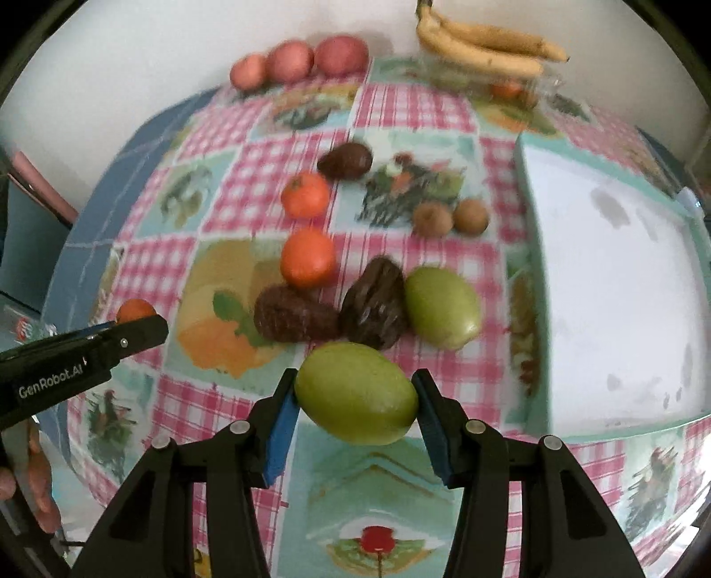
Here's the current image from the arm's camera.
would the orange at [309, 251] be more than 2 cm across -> Yep
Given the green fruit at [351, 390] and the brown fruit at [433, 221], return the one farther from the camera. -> The brown fruit
